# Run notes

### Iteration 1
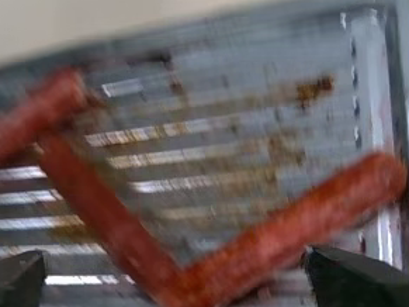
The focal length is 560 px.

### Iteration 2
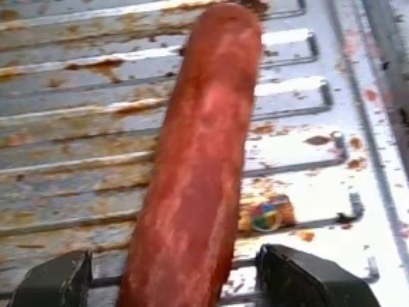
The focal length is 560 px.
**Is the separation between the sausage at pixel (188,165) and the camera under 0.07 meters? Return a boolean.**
false

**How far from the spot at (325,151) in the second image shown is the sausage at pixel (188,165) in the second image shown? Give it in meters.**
0.036 meters

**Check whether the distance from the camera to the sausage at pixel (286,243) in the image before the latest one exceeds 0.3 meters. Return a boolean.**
false

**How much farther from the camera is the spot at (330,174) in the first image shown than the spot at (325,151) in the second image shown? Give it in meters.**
0.085 meters

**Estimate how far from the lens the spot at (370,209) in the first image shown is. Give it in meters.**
0.184 meters

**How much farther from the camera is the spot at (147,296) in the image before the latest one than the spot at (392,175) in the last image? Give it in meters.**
0.083 meters

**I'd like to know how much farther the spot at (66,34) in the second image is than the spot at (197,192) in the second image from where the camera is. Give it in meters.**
0.033 meters

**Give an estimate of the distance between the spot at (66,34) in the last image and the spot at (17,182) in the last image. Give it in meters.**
0.037 meters

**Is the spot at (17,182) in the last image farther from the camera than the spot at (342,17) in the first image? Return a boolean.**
false

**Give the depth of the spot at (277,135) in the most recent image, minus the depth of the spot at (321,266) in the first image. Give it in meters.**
0.022 meters

